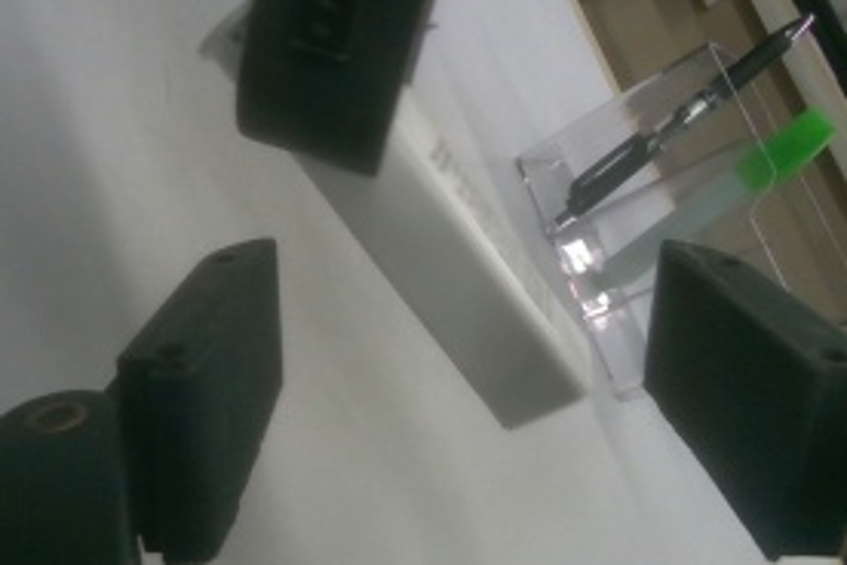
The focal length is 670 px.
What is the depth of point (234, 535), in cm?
14.9
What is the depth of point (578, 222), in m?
0.313
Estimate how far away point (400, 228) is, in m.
0.111
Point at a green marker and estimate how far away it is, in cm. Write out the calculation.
Pixel: (771, 161)
Endpoints: (597, 282), (827, 124)
Size in pixels = √((827 - 597)² + (282 - 124)²) = 279 px
True size ≈ 11.4 cm
Distance = focal length × true size / size in pixels = 670 × 11.4 / 279 = 27.4 cm
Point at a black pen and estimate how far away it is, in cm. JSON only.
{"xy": [633, 155], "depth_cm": 29.3}
